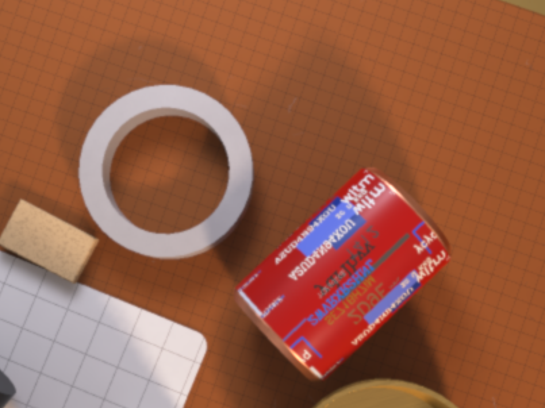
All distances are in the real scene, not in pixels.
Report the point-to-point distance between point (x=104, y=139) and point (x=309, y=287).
6.2 inches

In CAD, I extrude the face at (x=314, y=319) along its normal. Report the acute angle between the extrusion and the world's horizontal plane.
79 degrees

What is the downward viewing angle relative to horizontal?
84 degrees

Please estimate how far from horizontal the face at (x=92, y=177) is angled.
0 degrees

